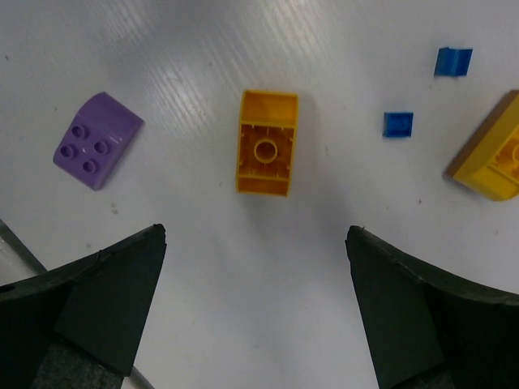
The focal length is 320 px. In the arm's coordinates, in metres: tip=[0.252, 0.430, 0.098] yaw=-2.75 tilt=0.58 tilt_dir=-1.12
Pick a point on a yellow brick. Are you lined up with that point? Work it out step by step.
Yellow brick: at (265, 143)
Going straight down, the gripper lands at: (261, 198)
Error right in the image ≈ 0.003 m
Error up in the image ≈ 0.034 m
Image right, in the arm's axes = (cos(yaw), sin(yaw)) = (cos(-2.75), sin(-2.75)) = (-0.924, -0.382)
Image up, in the arm's axes = (-sin(yaw), cos(yaw)) = (0.382, -0.924)
Move = error right * image right + error up * image up = 0.003 * (-0.924, -0.382) + 0.034 * (0.382, -0.924) = (0.010, -0.033) m
Target = tip + move = (0.252, 0.430) + (0.010, -0.033) = (0.262, 0.397) m
Distance to move = sqrt(0.010^2 + (-0.033)^2) = 0.034 m
Lined up (within 0.02 m)? 0.034 >= 0.02, so no
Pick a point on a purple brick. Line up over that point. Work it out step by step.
Purple brick: at (98, 140)
Going straight down, the gripper lands at: (261, 198)
Error right in the image ≈ -0.101 m
Error up in the image ≈ 0.035 m
Image right, in the arm's axes = (cos(yaw), sin(yaw)) = (cos(-2.75), sin(-2.75)) = (-0.924, -0.382)
Image up, in the arm's axes = (-sin(yaw), cos(yaw)) = (0.382, -0.924)
Move = error right * image right + error up * image up = -0.101 * (-0.924, -0.382) + 0.035 * (0.382, -0.924) = (0.107, 0.006) m
Target = tip + move = (0.252, 0.430) + (0.107, 0.006) = (0.359, 0.436) m
Distance to move = sqrt(0.107^2 + 0.006^2) = 0.107 m
Lined up to begin with (within 0.02 m)? 0.107 >= 0.02, so no
